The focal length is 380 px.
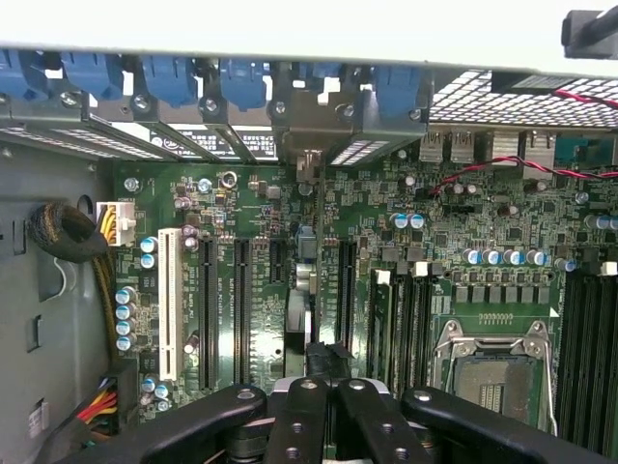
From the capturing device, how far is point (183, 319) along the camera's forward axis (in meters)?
0.224

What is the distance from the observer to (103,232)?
189mm

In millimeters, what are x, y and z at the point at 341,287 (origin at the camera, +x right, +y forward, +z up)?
(20, 228, -31)

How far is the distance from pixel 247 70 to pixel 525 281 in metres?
0.216

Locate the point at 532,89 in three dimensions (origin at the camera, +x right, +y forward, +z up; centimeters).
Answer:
(5.6, 9.5, 3.7)

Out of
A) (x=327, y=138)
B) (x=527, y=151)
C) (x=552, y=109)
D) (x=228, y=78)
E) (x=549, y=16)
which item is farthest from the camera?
(x=527, y=151)

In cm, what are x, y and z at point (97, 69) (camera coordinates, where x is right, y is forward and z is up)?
(-5.4, 9.6, 4.3)

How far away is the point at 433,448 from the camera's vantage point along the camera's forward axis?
0.314 feet

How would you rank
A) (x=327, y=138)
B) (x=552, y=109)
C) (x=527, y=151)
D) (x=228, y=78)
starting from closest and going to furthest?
1. (x=228, y=78)
2. (x=327, y=138)
3. (x=552, y=109)
4. (x=527, y=151)

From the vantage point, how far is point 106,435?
0.200 m

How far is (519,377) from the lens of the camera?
9.38 inches

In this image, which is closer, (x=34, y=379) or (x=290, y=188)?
(x=34, y=379)

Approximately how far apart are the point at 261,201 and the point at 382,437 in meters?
0.162

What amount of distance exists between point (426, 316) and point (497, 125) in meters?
0.115

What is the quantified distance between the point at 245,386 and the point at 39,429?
129mm

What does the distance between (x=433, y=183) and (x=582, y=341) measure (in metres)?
0.140

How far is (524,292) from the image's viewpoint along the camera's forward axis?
22.9 centimetres

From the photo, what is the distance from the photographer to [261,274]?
0.226 metres

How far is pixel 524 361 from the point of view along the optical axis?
0.238m

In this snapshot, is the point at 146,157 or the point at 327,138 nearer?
the point at 327,138

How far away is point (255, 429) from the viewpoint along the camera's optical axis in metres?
0.094

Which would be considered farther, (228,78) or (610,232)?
(610,232)

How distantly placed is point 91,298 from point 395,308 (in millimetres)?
173
